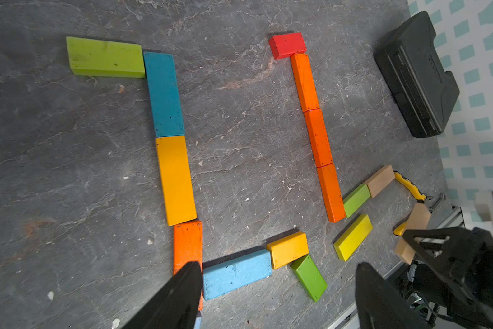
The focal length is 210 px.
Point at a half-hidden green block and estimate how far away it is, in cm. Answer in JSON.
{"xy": [97, 57], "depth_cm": 20.5}
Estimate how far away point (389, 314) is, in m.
0.067
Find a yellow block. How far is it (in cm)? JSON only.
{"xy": [175, 175], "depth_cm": 23.0}
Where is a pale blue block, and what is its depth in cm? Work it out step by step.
Location: (248, 268)
Endpoints: (231, 259), (241, 286)
Span in the image = √((241 − 231)² + (286 − 259)²) = 29 px
Physical span ≈ 3.3 cm
Depth = focal length × physical span / span in the image = 210 × 3.3 / 29 = 23.9 cm
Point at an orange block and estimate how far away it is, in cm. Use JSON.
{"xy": [188, 231], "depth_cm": 22.9}
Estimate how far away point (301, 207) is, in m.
0.328
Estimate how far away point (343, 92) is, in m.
0.411
